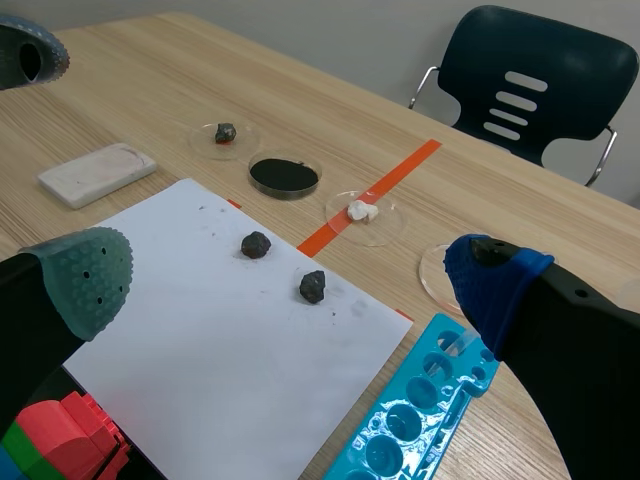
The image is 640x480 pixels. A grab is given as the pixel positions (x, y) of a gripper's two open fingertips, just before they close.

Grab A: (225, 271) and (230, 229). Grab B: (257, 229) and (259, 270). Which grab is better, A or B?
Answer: B

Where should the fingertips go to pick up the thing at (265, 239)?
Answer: [[226, 239], [285, 258]]

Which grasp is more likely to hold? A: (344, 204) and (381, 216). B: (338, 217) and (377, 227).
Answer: A

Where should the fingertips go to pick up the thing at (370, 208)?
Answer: [[333, 216], [388, 212]]

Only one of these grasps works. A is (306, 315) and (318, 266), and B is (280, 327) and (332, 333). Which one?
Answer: A

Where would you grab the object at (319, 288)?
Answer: [[288, 285], [335, 293]]

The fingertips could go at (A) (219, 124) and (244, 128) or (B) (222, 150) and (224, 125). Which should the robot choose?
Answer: B

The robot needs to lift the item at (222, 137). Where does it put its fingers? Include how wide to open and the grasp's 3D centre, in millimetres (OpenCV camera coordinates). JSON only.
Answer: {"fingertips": [[213, 135], [239, 139]], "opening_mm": 35, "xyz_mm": [-133, -134, 522]}

